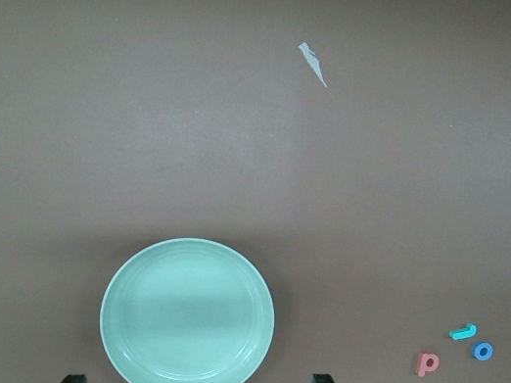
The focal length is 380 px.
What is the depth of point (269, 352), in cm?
47.4
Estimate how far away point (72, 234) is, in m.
0.43
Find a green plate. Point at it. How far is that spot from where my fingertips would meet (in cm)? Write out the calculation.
Where the fingertips would meet: pixel (200, 382), depth ≈ 16.4 cm
Green plate: pixel (187, 315), depth ≈ 45.3 cm
Forward = object depth - fingertip depth = 45.3 - 16.4 = 28.9 cm
Right of the fingertips ≈ -3.4 cm
Down from the fingertips ≈ 2.9 cm
Distance = √(forward² + right² + down²) = √(28.9² + (-3.4)² + 2.9²) = 29.2 cm
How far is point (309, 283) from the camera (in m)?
0.46
